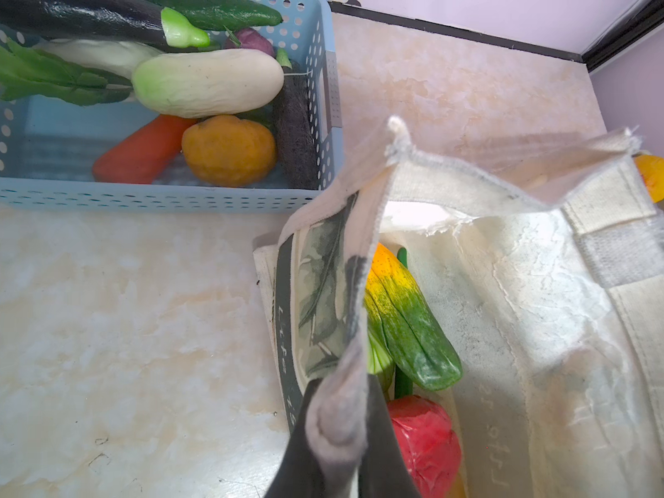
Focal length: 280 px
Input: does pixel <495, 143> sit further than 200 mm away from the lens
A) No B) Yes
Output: B) Yes
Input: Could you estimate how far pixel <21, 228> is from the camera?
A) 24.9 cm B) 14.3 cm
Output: A) 24.9 cm
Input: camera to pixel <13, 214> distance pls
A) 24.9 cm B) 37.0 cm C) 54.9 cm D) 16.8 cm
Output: A) 24.9 cm
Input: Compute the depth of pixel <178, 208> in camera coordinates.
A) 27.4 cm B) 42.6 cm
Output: A) 27.4 cm
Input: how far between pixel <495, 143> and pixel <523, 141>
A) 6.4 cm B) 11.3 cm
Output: A) 6.4 cm
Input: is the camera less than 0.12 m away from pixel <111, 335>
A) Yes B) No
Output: B) No
